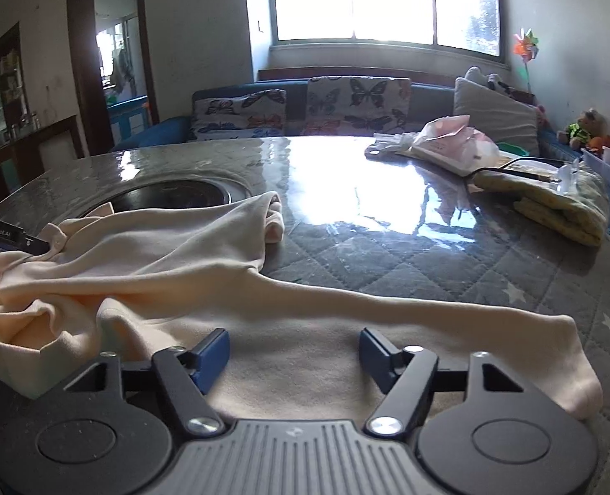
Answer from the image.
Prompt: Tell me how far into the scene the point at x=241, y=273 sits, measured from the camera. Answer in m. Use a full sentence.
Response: The distance between the lens and the point at x=241, y=273 is 0.195 meters.

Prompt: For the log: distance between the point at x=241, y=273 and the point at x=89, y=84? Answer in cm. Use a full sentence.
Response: Measured point to point, the point at x=241, y=273 and the point at x=89, y=84 are 299.2 centimeters apart.

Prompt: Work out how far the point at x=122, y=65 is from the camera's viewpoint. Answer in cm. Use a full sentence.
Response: The estimated depth of the point at x=122, y=65 from the camera is 311.3 centimeters.

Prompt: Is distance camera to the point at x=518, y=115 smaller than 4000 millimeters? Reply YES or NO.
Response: YES.

